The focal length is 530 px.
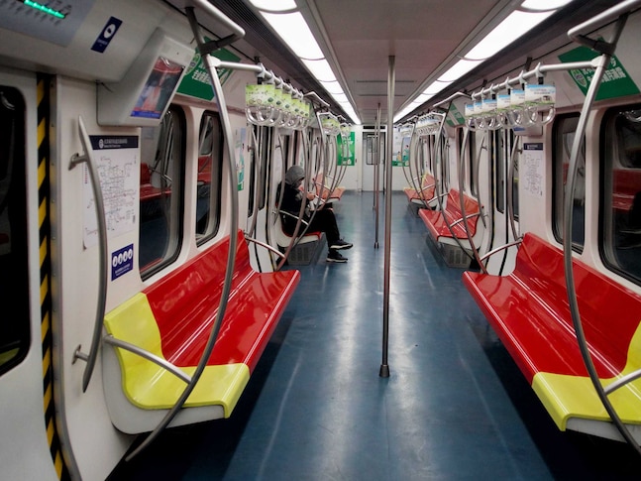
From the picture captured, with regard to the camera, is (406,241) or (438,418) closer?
(438,418)

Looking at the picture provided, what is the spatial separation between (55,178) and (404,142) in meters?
14.1

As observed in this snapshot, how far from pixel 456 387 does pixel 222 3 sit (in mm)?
2808

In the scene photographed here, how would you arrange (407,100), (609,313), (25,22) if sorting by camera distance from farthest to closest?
(407,100) → (609,313) → (25,22)

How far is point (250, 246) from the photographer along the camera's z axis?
5849 millimetres

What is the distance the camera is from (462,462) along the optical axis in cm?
278

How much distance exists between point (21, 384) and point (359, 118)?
43.3ft

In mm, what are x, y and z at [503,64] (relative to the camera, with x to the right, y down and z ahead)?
(1479, -1413, 4214)

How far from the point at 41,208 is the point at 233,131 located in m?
2.83

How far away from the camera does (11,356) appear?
6.52 feet

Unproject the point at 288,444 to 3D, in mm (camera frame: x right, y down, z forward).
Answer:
(-176, 1142, 2969)

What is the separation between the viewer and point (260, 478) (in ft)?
8.75

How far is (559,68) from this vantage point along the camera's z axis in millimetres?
2508

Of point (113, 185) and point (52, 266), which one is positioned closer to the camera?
point (52, 266)

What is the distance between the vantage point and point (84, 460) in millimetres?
2330

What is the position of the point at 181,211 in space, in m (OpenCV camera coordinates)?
(-1.00, -0.21, 3.87)

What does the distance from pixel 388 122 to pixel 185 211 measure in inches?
62.6

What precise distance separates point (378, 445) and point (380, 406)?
47 cm

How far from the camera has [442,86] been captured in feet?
19.7

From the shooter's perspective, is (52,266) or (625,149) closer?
(52,266)

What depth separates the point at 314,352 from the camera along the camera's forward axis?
4286 millimetres

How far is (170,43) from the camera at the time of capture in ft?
7.78

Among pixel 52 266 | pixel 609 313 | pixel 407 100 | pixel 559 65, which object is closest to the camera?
pixel 52 266
